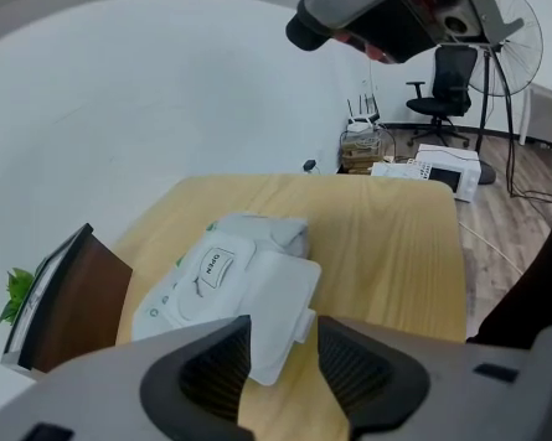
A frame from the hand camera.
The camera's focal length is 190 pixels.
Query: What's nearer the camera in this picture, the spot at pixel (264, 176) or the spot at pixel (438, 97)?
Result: spot at pixel (264, 176)
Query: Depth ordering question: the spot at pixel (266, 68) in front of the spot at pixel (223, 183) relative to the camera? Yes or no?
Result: No
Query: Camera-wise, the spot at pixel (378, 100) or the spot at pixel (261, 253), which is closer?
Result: spot at pixel (261, 253)
